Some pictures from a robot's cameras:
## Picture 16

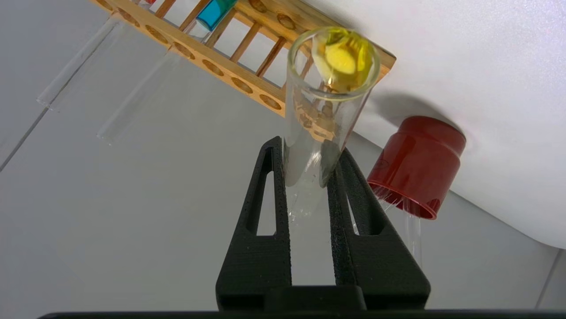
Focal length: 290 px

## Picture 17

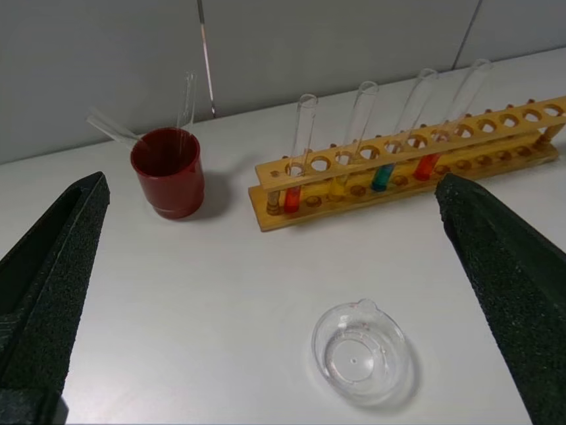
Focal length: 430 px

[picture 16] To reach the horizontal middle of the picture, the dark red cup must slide left.
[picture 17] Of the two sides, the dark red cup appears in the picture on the left.
